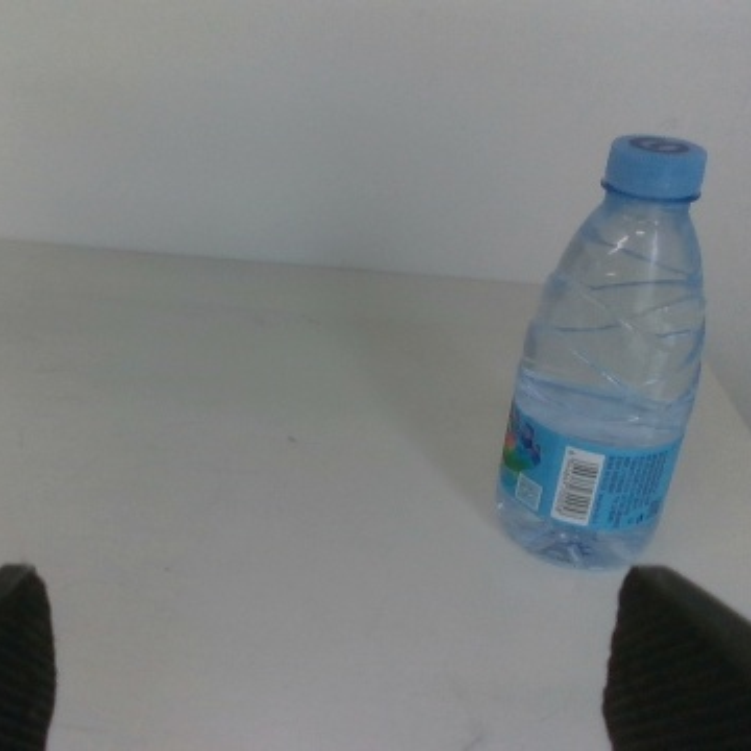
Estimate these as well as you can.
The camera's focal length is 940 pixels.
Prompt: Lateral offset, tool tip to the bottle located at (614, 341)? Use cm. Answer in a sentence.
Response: To line the gripper up with the bottle located at (614, 341), it needs to move 11.1 centimetres to the right.

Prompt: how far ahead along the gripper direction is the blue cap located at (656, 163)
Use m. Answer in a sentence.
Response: The remaining forward travel before the fingers are even with the blue cap located at (656, 163) is 0.220 metres.

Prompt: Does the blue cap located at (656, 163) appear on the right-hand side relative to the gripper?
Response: Yes

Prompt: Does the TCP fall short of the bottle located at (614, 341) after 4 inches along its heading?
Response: Yes

